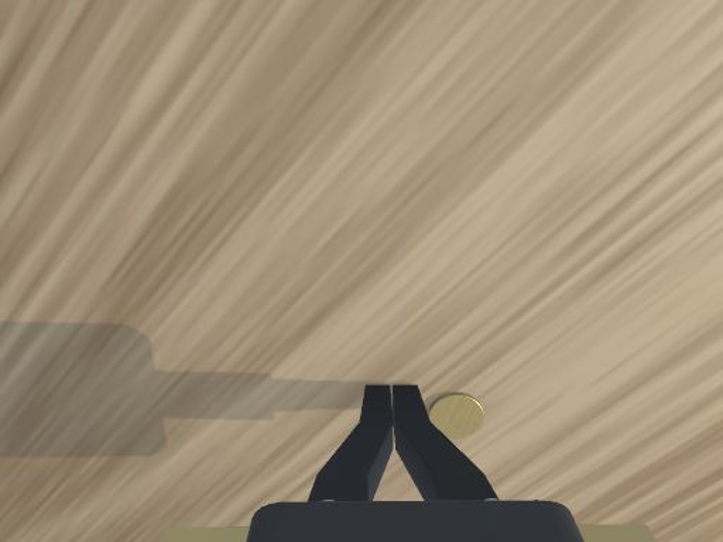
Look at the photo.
Between the spot at (504, 109) and the coin seen at (456, 414), the more distant from the lens is the coin seen at (456, 414).
Between the spot at (307, 24) and the spot at (23, 362), the more distant from the lens is the spot at (23, 362).
Between the spot at (58, 232) and the spot at (245, 496), the more distant from the lens is the spot at (245, 496).
